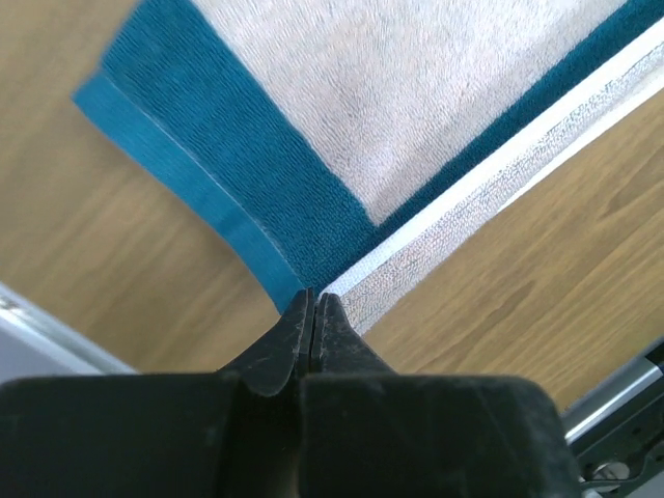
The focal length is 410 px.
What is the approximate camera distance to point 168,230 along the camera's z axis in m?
0.191

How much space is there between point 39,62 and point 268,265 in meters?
0.124

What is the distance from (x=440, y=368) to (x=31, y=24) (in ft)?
0.836

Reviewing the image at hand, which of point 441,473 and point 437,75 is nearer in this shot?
point 441,473

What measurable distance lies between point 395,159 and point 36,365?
218 millimetres

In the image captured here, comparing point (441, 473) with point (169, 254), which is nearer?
point (441, 473)

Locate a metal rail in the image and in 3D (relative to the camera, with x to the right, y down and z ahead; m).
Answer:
(47,337), at (-0.152, 0.044, 0.212)

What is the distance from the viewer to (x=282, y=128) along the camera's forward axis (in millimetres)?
178

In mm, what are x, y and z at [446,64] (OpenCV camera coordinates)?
(50, -85, 180)

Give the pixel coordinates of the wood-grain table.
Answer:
[114, 249]

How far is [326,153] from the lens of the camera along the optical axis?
0.609 ft

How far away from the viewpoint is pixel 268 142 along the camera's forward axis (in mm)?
179

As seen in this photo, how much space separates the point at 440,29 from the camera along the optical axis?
0.570 ft

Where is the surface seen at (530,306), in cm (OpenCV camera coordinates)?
(11.4, 3.0, 23.6)

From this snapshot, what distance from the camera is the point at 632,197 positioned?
0.715 feet

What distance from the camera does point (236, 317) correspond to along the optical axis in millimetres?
213

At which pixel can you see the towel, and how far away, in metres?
(415, 93), 0.182 metres

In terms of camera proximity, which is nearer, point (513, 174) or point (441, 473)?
point (441, 473)

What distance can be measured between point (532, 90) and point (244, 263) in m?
0.159

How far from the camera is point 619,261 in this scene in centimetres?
23.2
